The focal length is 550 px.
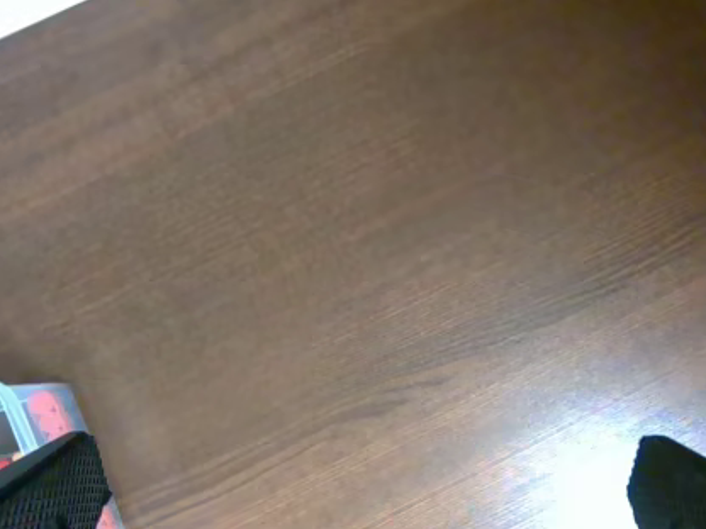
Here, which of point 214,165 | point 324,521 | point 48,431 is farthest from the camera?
point 214,165

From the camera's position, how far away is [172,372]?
0.44m

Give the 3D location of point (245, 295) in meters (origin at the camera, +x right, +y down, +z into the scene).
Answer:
(-0.086, 0.025, 0.445)

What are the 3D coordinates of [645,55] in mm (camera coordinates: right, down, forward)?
(252, -181, 466)

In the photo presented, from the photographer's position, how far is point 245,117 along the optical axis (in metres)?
0.46

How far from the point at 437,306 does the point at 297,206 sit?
0.457ft

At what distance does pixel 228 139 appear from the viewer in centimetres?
45.9

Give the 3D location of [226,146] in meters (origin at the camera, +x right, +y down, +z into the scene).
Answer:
(-0.105, -0.098, 0.458)

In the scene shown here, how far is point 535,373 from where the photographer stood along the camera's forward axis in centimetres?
43.8

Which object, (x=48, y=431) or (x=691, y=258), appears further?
(x=691, y=258)

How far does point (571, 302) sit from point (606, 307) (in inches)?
1.16

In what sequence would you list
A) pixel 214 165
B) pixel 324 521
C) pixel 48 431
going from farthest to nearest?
1. pixel 214 165
2. pixel 324 521
3. pixel 48 431

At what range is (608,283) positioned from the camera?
44.5cm

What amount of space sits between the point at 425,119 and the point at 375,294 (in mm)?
152

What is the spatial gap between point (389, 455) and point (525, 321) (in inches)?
5.97

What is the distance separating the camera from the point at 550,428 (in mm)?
433

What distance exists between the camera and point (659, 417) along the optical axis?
1.422 feet

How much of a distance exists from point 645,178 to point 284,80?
1.032ft

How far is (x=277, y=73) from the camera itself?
1.526 feet

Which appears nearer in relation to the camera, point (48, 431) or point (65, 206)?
point (48, 431)

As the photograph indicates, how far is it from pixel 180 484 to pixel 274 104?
1.032 feet

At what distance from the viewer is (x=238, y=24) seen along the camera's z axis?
0.47 m

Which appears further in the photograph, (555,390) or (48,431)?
(555,390)
